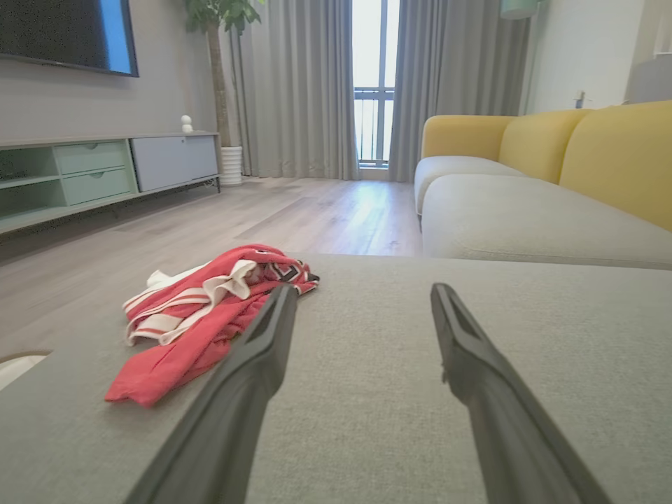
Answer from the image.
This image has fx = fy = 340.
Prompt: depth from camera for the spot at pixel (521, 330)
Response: About 30 centimetres

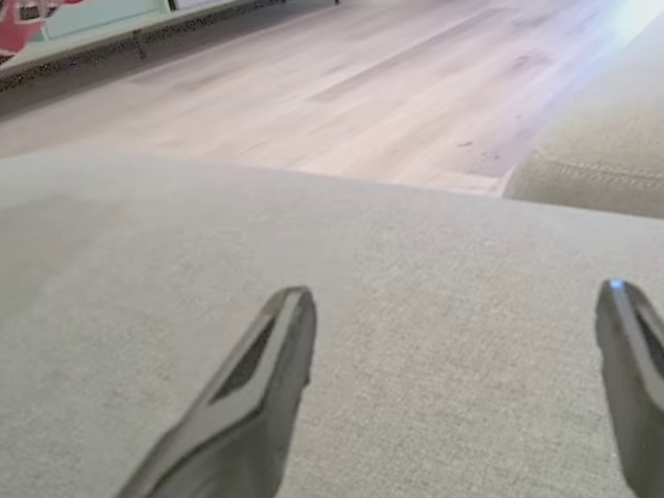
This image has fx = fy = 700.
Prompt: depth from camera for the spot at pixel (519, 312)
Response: About 28 centimetres

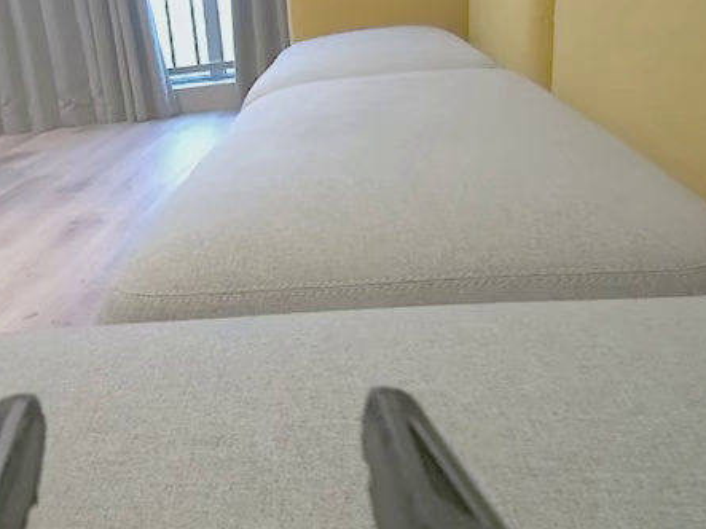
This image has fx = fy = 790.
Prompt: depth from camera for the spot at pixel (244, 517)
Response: About 28 centimetres

